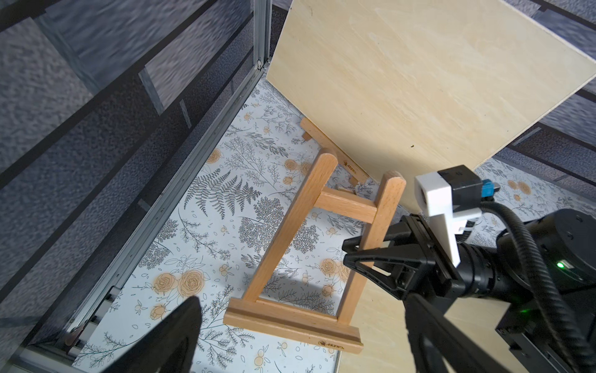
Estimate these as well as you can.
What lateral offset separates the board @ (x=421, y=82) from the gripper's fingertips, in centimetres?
Right: 19.8 centimetres.
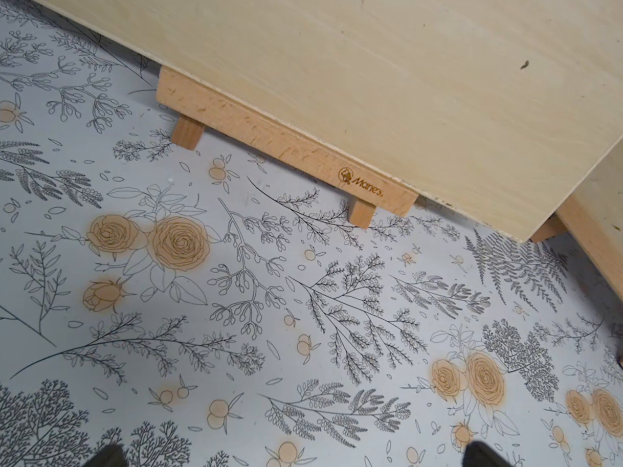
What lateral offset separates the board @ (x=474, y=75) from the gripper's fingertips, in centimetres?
Right: 11.9 centimetres.
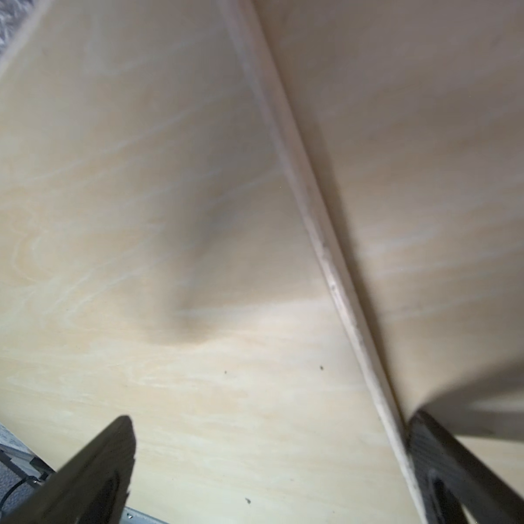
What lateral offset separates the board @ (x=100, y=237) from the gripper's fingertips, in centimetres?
Left: 5.9 centimetres.
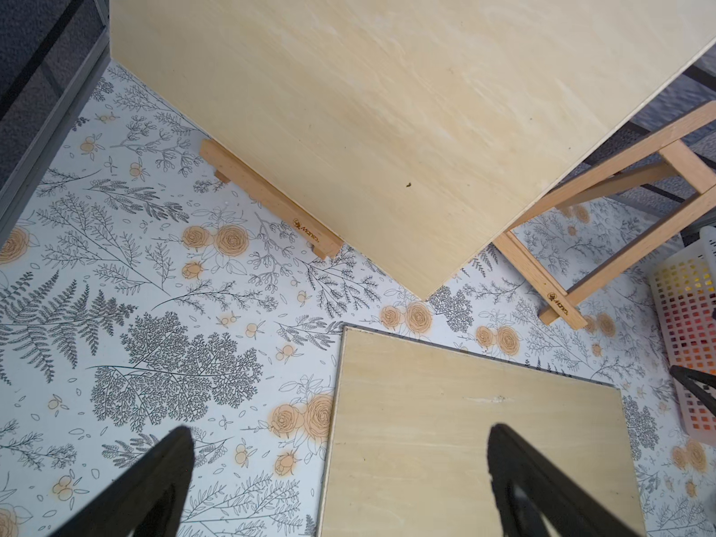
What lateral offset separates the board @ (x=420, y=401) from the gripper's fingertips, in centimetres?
Right: 10.2 centimetres.
